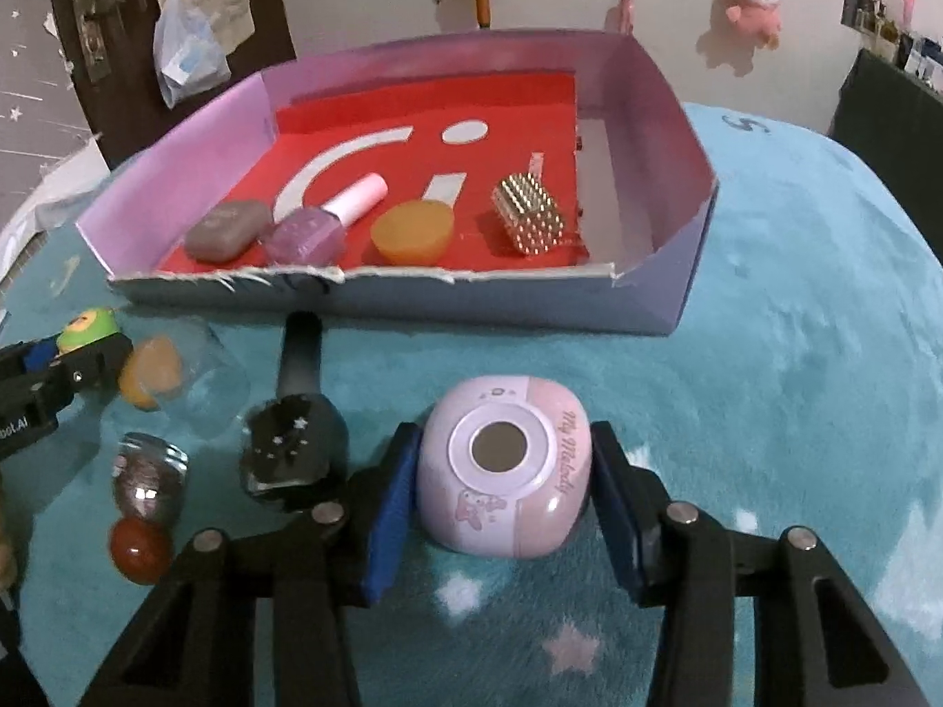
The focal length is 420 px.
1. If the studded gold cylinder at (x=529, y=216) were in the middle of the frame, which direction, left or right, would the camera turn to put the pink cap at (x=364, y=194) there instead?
left
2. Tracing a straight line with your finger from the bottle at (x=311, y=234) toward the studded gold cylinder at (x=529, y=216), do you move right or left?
right
